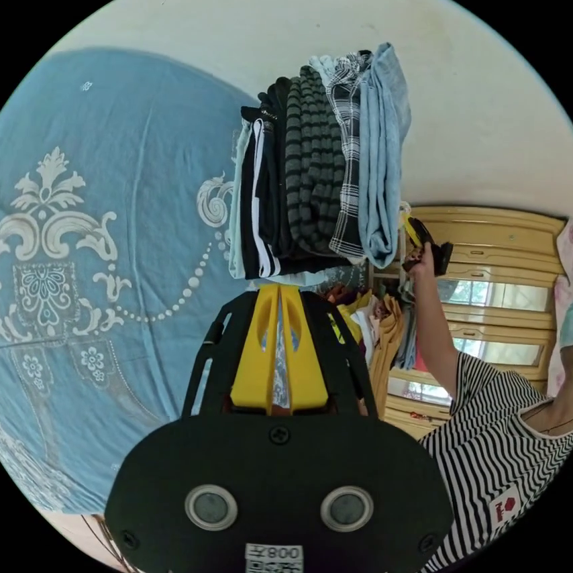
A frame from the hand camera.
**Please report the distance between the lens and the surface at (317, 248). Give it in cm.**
~28.0 centimeters

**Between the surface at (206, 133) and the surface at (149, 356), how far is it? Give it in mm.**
~483 millimeters

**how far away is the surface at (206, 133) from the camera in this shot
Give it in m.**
~0.324 meters

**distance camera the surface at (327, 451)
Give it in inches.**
~1.6 inches

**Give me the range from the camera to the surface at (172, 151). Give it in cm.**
~27.4 centimeters

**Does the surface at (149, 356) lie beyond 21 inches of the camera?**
no

